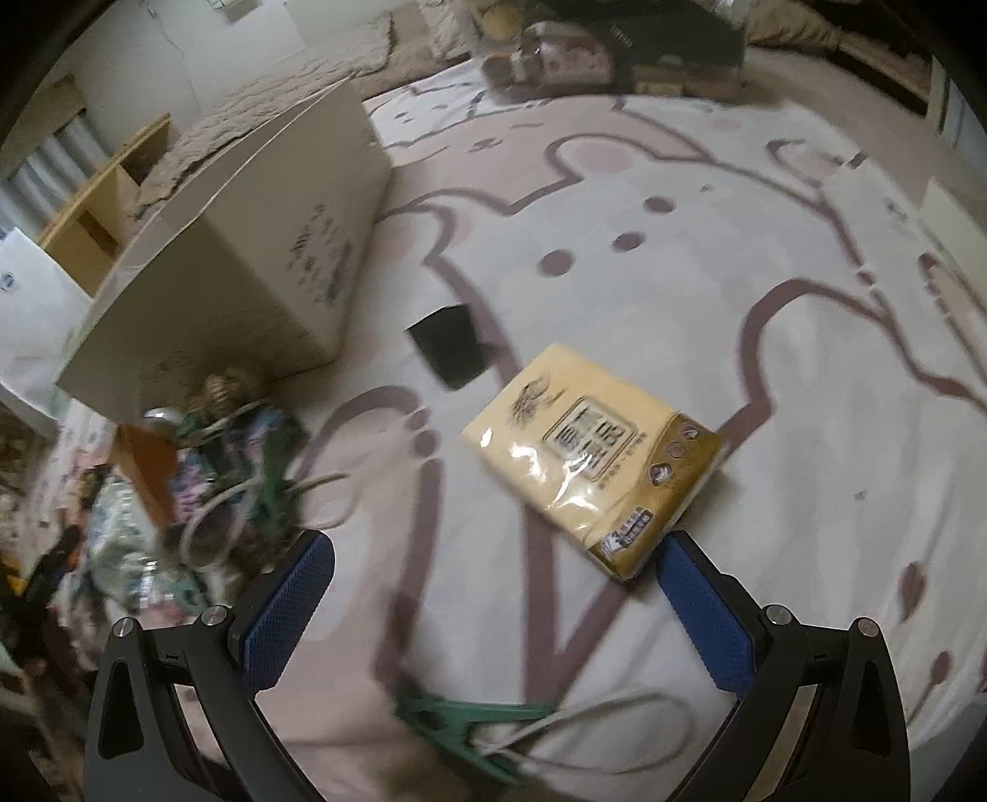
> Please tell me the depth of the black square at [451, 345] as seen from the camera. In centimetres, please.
Approximately 16.6 centimetres.
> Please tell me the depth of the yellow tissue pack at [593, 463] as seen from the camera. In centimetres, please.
Approximately 11.1 centimetres.
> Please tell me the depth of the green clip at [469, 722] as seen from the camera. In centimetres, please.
Approximately 9.2 centimetres.
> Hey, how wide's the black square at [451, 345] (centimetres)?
Approximately 2.7 centimetres.
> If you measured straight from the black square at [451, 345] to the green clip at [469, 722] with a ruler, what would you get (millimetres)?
Approximately 148 millimetres.
